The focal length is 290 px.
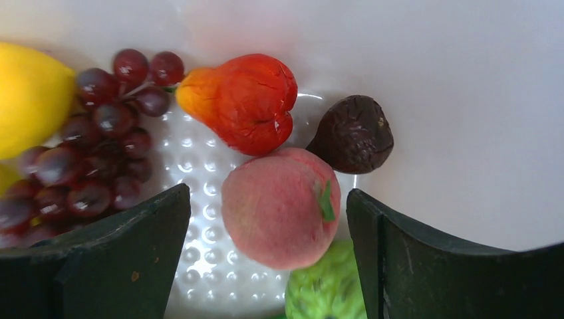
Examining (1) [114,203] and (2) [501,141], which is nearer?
(1) [114,203]

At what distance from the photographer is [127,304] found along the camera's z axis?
89 millimetres

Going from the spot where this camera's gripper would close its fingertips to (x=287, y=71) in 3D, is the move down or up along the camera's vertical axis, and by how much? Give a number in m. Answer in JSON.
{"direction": "up", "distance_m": 0.069}

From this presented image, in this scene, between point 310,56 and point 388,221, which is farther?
point 310,56

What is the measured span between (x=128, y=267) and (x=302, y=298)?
10.4 centimetres

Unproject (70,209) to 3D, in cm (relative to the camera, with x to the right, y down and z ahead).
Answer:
(-11.5, 2.8, 15.7)

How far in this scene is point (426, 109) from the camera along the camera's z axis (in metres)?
0.214

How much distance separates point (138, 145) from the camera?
0.181m

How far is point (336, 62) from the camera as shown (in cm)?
20.2

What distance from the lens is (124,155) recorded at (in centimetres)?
18.0

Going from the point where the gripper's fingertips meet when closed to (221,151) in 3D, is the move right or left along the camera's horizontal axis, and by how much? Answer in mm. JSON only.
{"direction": "left", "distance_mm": 36}

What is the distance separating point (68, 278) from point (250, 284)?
0.175m

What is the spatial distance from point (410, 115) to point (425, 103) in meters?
0.015

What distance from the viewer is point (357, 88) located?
20.4 cm

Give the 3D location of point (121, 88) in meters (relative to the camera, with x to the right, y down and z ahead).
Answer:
(-0.096, -0.042, 0.172)

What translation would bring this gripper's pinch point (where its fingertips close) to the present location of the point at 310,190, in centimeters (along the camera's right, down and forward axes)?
(2.3, -0.1, 0.2)

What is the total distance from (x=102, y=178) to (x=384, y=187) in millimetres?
193

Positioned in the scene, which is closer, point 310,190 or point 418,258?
point 418,258

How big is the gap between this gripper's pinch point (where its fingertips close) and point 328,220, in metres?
0.038

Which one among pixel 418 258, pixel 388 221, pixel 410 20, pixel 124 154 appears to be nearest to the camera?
pixel 418 258

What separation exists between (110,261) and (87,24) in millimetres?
161

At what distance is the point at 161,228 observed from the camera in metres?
0.114

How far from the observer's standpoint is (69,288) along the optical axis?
65 millimetres

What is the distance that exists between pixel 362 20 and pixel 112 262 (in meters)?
0.201

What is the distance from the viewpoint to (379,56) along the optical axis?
20.2 centimetres

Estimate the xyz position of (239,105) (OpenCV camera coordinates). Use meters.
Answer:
(-0.021, -0.028, 0.152)

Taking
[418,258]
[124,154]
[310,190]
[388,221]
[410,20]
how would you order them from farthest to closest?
1. [410,20]
2. [124,154]
3. [310,190]
4. [388,221]
5. [418,258]
